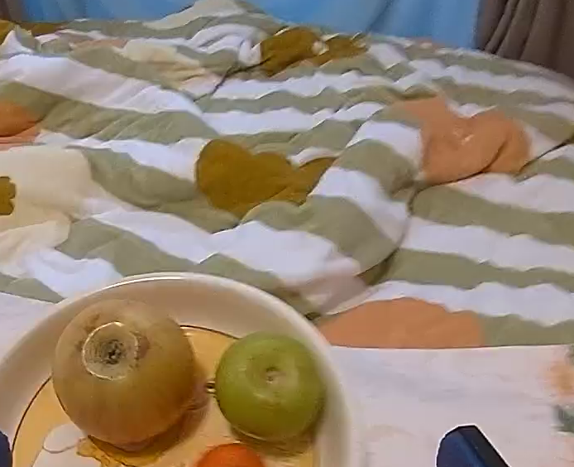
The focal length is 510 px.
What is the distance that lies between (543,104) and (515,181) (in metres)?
0.262

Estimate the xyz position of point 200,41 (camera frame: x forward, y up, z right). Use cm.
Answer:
(100.9, 40.6, -17.1)

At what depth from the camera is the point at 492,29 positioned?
1177 mm

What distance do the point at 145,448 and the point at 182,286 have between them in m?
0.094

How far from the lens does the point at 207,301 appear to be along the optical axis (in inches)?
11.25

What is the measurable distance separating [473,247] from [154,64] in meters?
0.656

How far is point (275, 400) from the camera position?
0.216m

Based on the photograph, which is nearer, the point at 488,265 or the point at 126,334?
the point at 126,334

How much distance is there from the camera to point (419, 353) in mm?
313

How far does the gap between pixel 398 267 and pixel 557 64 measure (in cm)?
95.3

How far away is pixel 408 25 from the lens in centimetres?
131.5

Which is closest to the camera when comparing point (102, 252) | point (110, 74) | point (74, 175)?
point (102, 252)

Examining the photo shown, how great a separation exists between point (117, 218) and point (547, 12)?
110.1cm

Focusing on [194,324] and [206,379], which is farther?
[194,324]

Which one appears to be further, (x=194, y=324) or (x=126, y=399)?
(x=194, y=324)

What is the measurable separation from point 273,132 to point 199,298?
55.6cm

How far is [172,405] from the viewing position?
0.733ft

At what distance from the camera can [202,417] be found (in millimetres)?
251

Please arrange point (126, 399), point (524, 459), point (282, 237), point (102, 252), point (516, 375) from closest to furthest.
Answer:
1. point (126, 399)
2. point (524, 459)
3. point (516, 375)
4. point (282, 237)
5. point (102, 252)

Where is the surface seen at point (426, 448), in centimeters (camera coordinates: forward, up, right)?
(24.5, -11.1, 7.6)

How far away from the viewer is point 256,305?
10.83 inches

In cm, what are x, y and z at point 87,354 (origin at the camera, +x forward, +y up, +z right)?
(21.2, -5.4, -8.9)

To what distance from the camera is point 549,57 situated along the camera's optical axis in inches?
45.10
